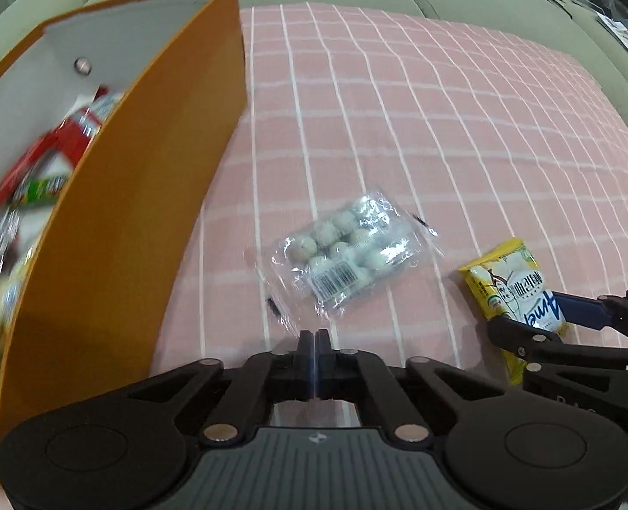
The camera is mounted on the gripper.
the point at [432, 6] depth (from camera) ... 16 inches
the point at [520, 351] → the point at [221, 143] length ... 9 inches
more remote of the point at [520, 351] and the point at [221, 143] ... the point at [221, 143]
farther target (the point at [180, 292], the point at [403, 17]) ... the point at [403, 17]
sensor-to-point at [312, 94] distance ... 10 inches
